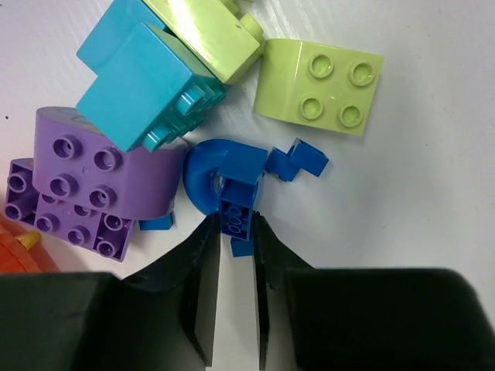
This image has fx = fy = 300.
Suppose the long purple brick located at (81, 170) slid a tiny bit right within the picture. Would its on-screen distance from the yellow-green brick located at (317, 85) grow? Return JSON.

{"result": "no"}

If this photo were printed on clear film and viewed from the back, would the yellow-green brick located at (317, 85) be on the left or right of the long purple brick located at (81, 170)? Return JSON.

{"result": "left"}

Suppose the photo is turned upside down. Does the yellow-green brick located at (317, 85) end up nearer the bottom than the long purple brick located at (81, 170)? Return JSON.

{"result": "yes"}

